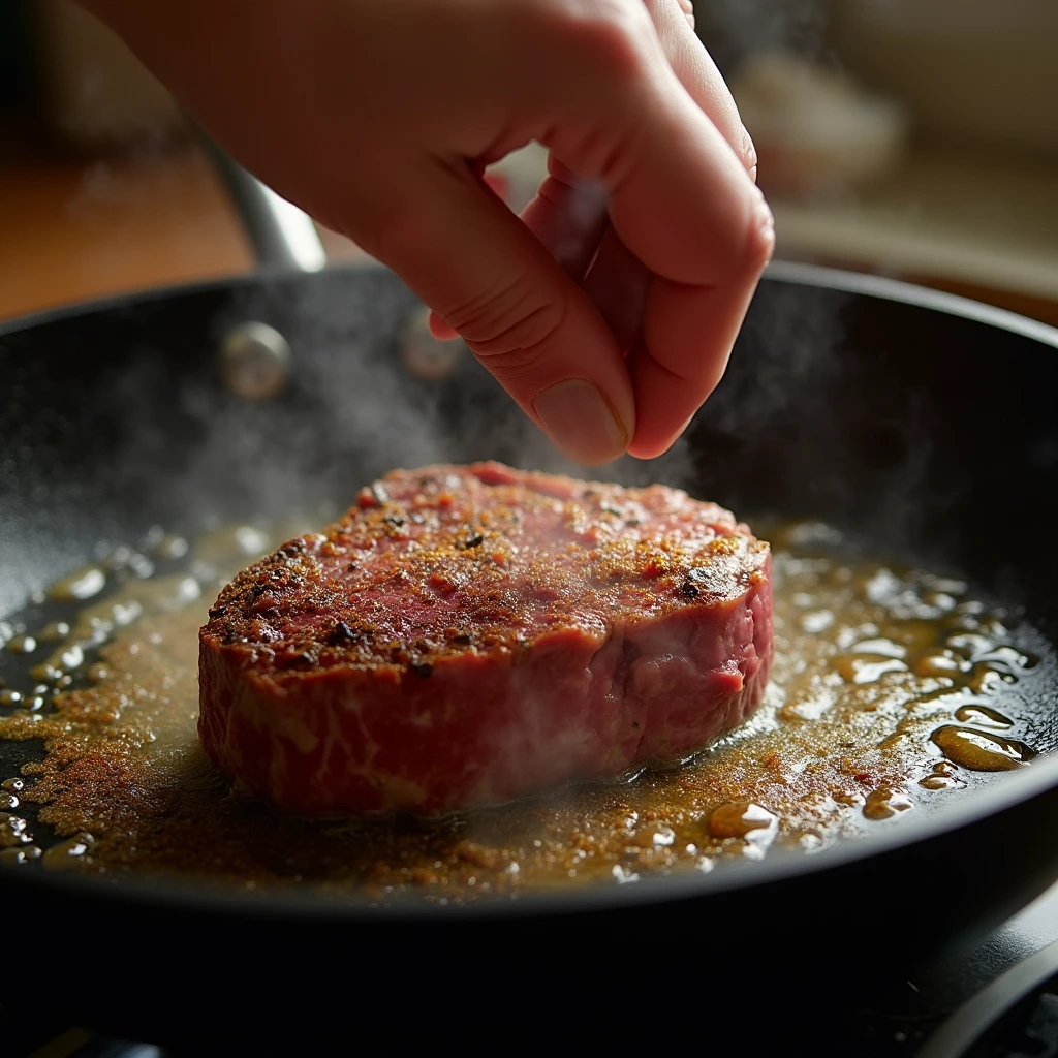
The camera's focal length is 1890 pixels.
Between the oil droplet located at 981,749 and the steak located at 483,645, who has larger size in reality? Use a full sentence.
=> The bigger of the two, the oil droplet located at 981,749 or the steak located at 483,645, is the steak.
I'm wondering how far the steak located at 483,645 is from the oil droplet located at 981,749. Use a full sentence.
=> The steak located at 483,645 lies at a distance from the oil droplet located at 981,749 of about 3.8 in.
